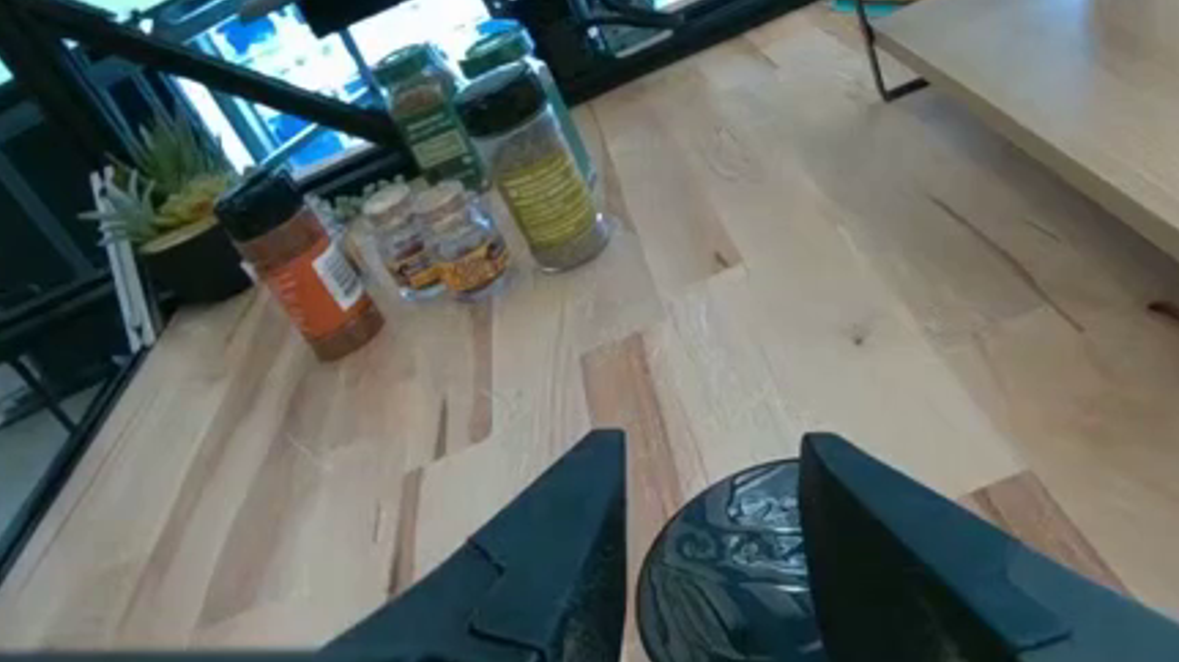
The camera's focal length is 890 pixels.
[request] What's the real length of the dark-lidded jar located at (299, 261), longest dimension in centimeters? Leave out the unit.
[reply] 10.7
[request] Depth estimate for the dark-lidded jar located at (299, 261), please. [centimeters] Leave out the unit.
[reply] 47.2
[request] Width across the dark-lidded jar located at (299, 261), please. [centimeters] Leave out the unit.
[reply] 4.2
